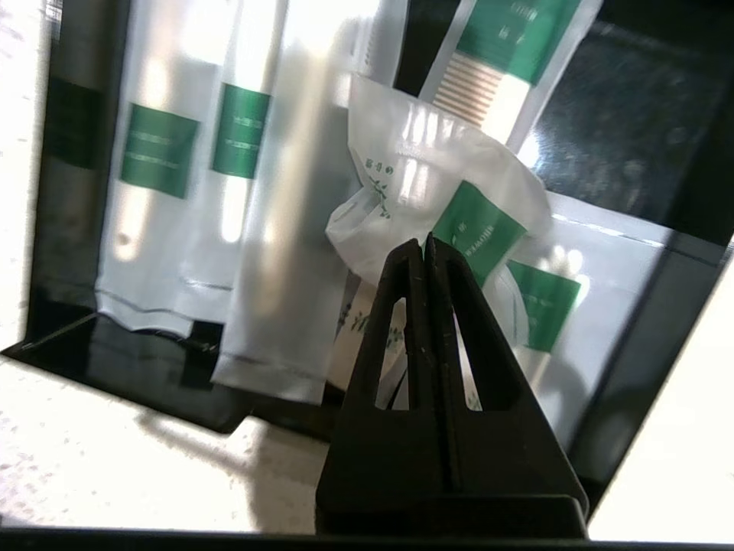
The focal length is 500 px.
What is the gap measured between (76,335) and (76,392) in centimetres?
3.0

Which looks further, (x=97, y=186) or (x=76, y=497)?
(x=76, y=497)

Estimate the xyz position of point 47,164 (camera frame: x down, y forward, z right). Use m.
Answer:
(-0.042, 0.192, -0.121)

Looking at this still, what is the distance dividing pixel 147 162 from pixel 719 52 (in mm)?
195

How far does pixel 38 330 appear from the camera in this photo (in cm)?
21.3

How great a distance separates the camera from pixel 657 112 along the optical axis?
0.16m

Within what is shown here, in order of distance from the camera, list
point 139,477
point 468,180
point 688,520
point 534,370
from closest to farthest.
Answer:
point 468,180, point 534,370, point 688,520, point 139,477

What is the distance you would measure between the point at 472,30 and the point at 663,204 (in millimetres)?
89

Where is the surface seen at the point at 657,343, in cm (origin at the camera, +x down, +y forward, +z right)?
(2.5, 17.8, 10.7)

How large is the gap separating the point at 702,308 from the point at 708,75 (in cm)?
8.0

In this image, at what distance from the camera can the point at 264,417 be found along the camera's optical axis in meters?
0.20

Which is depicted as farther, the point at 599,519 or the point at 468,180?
the point at 599,519

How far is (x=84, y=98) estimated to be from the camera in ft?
0.59

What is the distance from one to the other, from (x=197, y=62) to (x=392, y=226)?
0.278 feet

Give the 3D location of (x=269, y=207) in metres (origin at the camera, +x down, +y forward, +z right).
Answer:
(-0.023, 0.169, -0.033)

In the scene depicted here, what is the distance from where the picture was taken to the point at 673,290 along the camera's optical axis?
173mm

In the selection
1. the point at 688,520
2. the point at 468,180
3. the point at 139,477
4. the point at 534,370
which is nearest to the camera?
the point at 468,180

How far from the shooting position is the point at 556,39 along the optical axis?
0.15 metres

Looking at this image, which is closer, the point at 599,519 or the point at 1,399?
the point at 599,519

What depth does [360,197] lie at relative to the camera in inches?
6.28

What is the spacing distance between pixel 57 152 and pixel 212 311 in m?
0.08

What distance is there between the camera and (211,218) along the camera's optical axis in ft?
0.58

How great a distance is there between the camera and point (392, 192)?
0.15 m
